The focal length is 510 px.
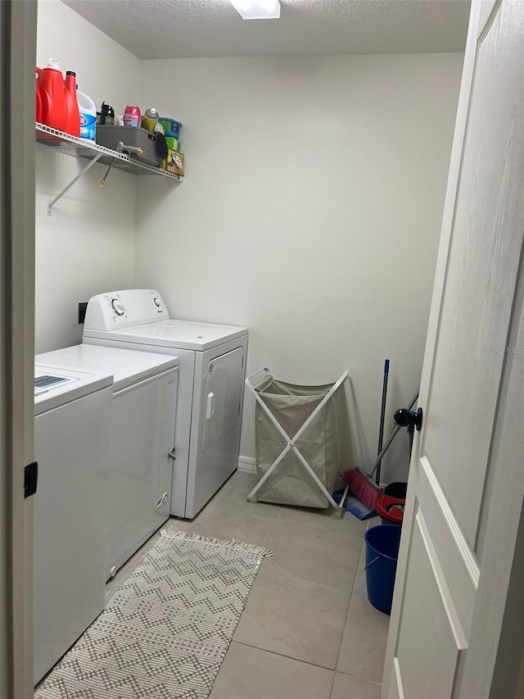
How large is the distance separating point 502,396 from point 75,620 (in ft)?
5.44

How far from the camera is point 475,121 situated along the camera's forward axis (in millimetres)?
1103

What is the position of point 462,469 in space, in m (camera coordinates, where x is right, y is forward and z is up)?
(0.37, 0.93, -0.22)

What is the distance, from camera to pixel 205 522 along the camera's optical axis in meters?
2.62

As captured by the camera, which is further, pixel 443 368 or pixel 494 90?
pixel 443 368

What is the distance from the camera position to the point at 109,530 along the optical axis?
6.70ft

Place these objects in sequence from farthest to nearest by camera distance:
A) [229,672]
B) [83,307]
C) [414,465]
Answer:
[83,307] > [229,672] > [414,465]

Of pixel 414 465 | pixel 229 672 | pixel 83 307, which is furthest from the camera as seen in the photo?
pixel 83 307

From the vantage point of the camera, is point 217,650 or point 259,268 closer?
point 217,650

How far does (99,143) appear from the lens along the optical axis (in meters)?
2.60

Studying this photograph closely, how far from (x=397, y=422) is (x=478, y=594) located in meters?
0.66

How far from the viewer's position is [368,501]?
2859 millimetres

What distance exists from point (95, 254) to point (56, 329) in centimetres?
51

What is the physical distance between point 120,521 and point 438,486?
146 cm

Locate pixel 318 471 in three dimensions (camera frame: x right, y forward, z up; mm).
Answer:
(306, 2779, -666)

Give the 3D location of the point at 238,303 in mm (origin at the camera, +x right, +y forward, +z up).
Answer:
(-143, 3119, 281)

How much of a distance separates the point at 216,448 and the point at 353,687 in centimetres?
141

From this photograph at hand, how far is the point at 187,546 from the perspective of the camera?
240 cm

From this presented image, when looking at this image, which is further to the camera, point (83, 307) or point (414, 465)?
point (83, 307)

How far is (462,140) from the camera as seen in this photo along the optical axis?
121cm

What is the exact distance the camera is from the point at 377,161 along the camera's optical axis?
2.79 meters

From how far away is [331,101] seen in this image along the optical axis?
9.21 feet

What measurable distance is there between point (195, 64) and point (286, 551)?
2.71 metres
